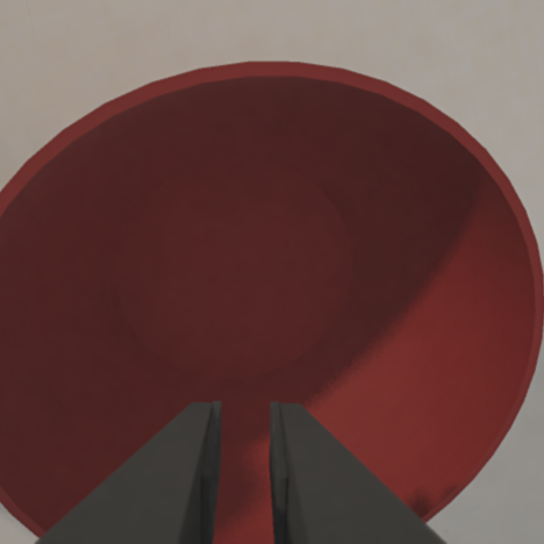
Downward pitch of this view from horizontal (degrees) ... 66
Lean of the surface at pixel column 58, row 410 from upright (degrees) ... 22
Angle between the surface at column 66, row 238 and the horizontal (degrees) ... 63
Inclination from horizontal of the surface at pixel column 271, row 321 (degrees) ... 0
